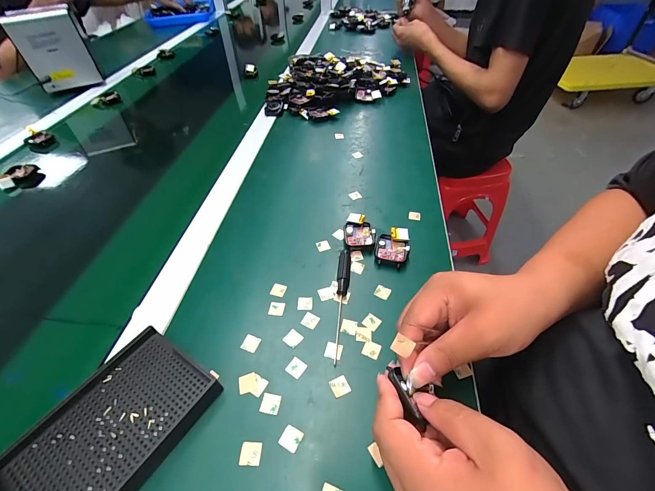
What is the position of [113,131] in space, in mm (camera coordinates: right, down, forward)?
(-566, -302, 819)

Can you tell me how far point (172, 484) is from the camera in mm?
228

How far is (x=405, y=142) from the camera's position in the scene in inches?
22.13

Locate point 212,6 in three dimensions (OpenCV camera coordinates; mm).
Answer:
(-500, -1039, 1342)

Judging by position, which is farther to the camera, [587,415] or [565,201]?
[565,201]

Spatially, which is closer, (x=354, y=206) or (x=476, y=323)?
(x=476, y=323)

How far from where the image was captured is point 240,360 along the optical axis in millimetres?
289

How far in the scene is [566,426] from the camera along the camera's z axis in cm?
21.4

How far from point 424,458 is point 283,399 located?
12.9cm

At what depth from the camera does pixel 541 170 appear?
182.8cm

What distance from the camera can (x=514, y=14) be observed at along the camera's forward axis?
61.1 centimetres

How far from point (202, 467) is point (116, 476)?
0.187ft

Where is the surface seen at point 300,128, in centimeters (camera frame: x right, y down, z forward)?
(-5.3, -22.5, 59.8)

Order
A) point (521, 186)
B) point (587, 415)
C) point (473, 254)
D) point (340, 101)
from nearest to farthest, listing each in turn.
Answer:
point (587, 415), point (340, 101), point (473, 254), point (521, 186)

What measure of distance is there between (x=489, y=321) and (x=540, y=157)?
2.052 meters

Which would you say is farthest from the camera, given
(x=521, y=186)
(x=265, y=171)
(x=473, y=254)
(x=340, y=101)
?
(x=521, y=186)

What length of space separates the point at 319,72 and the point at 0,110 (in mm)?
710

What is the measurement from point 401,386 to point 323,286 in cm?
14.1

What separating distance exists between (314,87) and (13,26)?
62.3 cm

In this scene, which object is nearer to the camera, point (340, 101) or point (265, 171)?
point (265, 171)

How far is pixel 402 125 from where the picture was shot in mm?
608

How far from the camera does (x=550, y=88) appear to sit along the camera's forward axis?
81.4cm

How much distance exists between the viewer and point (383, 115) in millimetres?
632
